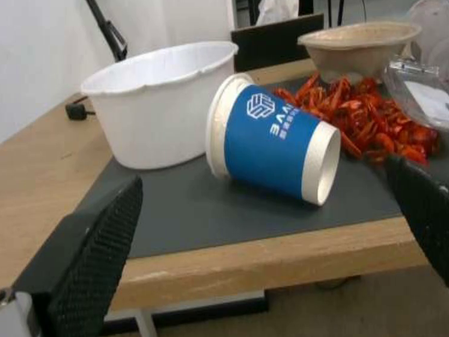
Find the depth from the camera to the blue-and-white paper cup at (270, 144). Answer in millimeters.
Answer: The camera is 266 mm from the blue-and-white paper cup at (270, 144).
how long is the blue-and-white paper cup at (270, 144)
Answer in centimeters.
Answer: Roughly 13.1 cm.
